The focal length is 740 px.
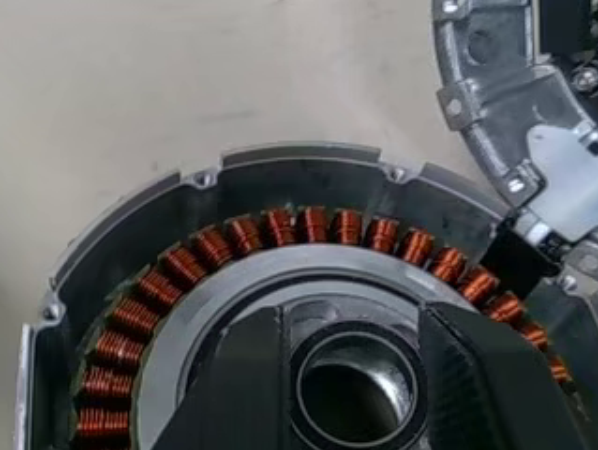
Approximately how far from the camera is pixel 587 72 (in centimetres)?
10.9

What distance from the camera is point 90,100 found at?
0.502 ft

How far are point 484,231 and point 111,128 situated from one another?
0.252 ft

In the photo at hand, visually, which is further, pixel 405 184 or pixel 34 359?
pixel 405 184

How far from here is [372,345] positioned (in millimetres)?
104

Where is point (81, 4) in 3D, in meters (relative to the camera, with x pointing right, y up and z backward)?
(-0.050, 0.051, -0.169)

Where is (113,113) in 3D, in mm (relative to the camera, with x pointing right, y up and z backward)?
(-38, 23, -152)

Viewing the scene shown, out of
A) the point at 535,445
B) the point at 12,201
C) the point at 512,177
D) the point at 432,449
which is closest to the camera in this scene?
the point at 535,445

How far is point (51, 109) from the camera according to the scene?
150mm

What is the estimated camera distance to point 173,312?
0.10 meters

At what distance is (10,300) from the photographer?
12.3 cm

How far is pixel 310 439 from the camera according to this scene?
0.313ft

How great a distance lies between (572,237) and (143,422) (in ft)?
0.22

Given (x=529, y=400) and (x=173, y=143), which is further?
(x=173, y=143)

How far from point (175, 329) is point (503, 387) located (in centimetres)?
4.8

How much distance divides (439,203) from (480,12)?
0.03 meters

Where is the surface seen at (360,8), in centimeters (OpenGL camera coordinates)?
(1.5, 5.2, -18.0)

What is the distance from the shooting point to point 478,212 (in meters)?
0.12

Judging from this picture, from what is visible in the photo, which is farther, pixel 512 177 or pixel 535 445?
pixel 512 177

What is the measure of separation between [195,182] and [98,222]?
17mm

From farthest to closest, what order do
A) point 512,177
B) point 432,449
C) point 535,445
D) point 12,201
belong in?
point 12,201
point 512,177
point 432,449
point 535,445

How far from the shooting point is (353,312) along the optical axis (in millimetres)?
107

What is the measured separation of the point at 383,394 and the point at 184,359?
2.8 cm
